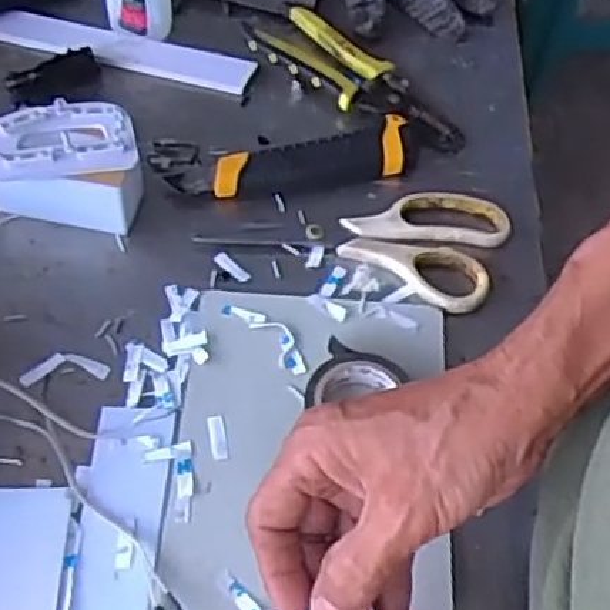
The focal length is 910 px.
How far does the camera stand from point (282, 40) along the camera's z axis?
0.643 metres

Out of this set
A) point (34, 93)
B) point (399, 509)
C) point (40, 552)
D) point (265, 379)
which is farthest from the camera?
point (34, 93)

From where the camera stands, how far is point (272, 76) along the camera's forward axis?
640 mm

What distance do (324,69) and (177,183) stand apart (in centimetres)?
13.6

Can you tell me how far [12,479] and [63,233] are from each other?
0.528ft

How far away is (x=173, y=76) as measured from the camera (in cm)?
63.9

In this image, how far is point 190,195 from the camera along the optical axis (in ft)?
1.869

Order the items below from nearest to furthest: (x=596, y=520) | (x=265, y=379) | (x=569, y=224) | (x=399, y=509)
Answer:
(x=596, y=520) < (x=399, y=509) < (x=265, y=379) < (x=569, y=224)

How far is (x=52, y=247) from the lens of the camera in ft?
1.805

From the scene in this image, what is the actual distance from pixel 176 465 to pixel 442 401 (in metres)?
0.171

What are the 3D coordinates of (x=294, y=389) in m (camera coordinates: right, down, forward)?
(-0.006, 0.045, 0.490)

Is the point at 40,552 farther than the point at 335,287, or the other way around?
the point at 335,287

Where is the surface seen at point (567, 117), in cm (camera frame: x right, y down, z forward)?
(50.2, -35.8, 172.0)

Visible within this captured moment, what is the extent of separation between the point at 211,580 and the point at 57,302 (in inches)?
7.39

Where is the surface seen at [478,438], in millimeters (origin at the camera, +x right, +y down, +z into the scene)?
(65, 50, 341)

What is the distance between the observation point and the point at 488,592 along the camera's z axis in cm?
44.7

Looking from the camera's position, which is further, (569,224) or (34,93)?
(569,224)

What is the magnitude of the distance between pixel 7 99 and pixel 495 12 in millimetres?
364

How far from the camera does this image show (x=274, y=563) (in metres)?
0.371

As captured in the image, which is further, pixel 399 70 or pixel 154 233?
pixel 399 70

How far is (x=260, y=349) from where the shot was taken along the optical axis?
0.506 metres

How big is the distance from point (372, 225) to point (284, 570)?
24.7cm

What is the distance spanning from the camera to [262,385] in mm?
492
